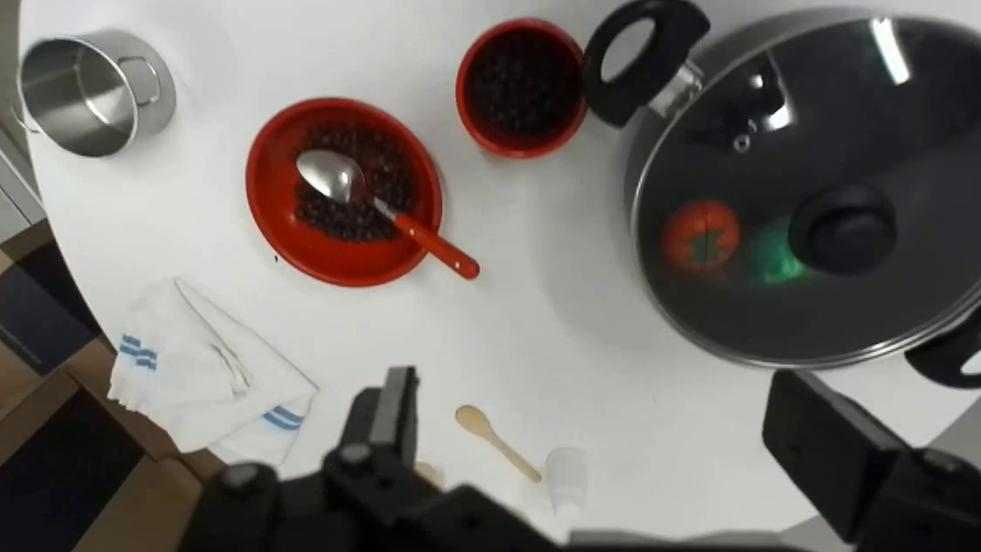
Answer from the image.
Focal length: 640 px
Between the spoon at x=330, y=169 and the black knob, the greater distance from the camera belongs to the spoon.
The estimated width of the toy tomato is 61 millimeters.
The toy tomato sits 506 millimeters from the camera.
